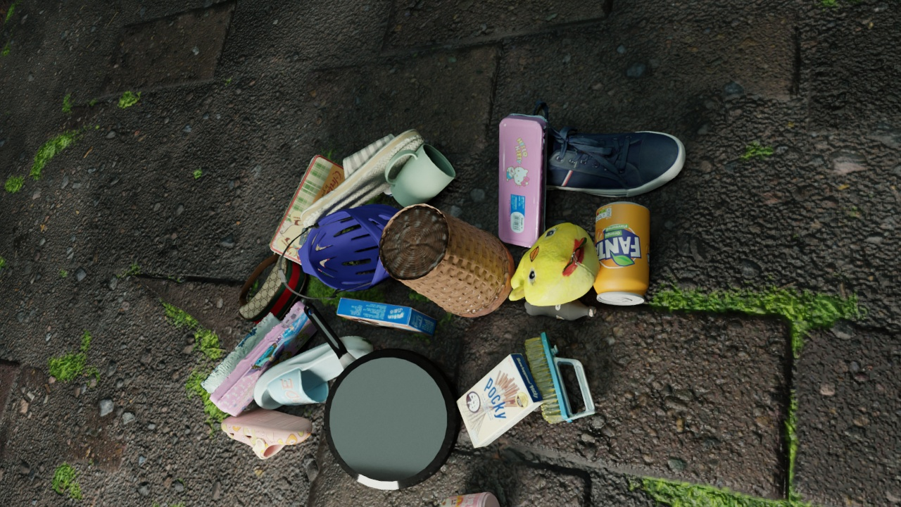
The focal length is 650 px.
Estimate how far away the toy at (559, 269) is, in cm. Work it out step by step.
Opposite edges: (516, 269), (599, 268)
True size ≈ 12.4 cm
Size in pixels = √((599 - 516)² + (269 - 268)²) = 83 px
Depth = focal length · true size / size in pixels = 650 · 12.4 / 83 = 97.1 cm
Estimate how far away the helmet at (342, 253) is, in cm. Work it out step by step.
Opposite edges: (304, 271), (398, 210)
True size ≈ 19.4 cm
Size in pixels = √((398 - 304)² + (271 - 210)²) = 112 px
Depth = focal length · true size / size in pixels = 650 · 19.4 / 112 = 112.6 cm
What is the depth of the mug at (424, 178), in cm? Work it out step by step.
Opposite edges: (391, 195), (441, 152)
True size ≈ 11.8 cm
Size in pixels = √((441 - 391)² + (195 - 152)²) = 66 px
Depth = focal length · true size / size in pixels = 650 · 11.8 / 66 = 116.2 cm
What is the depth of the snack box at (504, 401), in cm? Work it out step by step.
Opposite edges: (465, 425), (531, 375)
True size ≈ 12.7 cm
Size in pixels = √((531 - 465)² + (425 - 375)²) = 83 px
Depth = focal length · true size / size in pixels = 650 · 12.7 / 83 = 99.5 cm
